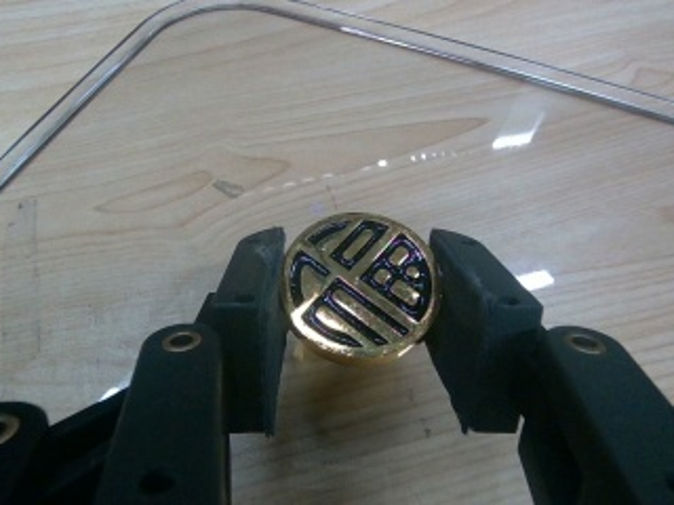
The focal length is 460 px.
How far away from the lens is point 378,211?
143 millimetres

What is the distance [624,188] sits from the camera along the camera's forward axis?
0.499 feet

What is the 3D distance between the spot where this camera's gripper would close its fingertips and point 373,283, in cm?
2.7

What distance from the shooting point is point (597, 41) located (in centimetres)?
19.1

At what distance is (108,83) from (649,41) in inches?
8.52

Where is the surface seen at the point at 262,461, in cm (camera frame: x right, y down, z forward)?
(-1.8, 4.9, 10.6)

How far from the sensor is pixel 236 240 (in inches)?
5.34

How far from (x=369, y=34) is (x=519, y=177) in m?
0.09

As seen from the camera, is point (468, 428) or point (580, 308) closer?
point (468, 428)

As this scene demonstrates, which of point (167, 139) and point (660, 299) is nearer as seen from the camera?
point (660, 299)

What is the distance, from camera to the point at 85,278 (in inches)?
5.01

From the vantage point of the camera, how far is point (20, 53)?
176 millimetres

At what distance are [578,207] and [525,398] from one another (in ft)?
0.30

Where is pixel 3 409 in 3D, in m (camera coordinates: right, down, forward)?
(-0.045, 0.021, 0.059)

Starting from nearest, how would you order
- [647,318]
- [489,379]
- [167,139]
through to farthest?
1. [489,379]
2. [647,318]
3. [167,139]

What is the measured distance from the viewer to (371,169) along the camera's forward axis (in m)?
0.15

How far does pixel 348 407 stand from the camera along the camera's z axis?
4.46 inches

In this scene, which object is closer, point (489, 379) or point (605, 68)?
point (489, 379)

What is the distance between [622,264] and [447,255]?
0.250ft

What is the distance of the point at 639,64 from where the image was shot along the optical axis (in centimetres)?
18.5

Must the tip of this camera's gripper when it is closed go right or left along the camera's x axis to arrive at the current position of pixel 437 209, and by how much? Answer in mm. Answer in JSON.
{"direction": "right", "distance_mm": 27}

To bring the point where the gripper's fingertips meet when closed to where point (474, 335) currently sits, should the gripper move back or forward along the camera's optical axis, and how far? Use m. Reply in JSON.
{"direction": "back", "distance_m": 0.035}

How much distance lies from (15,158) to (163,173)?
5.2 cm

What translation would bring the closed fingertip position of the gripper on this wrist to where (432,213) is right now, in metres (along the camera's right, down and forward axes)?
(0.026, -0.020, 0.030)

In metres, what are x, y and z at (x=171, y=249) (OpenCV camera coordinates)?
(-0.049, -0.001, 0.133)

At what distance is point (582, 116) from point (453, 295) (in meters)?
0.12

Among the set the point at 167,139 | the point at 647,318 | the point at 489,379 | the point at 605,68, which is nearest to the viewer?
the point at 489,379
